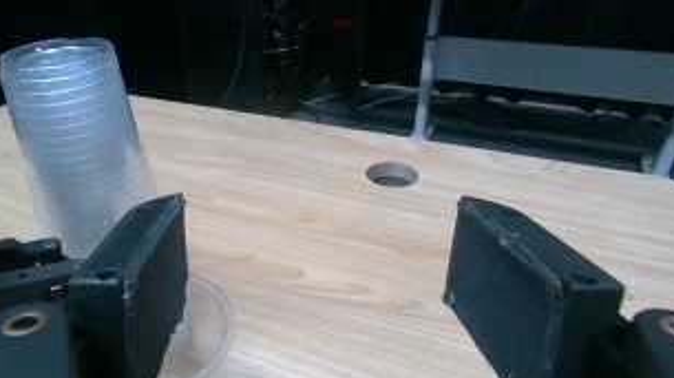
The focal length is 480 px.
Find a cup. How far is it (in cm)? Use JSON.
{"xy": [87, 173], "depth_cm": 21.5}
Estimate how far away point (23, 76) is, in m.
0.195
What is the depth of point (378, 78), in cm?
227.5
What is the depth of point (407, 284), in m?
0.341
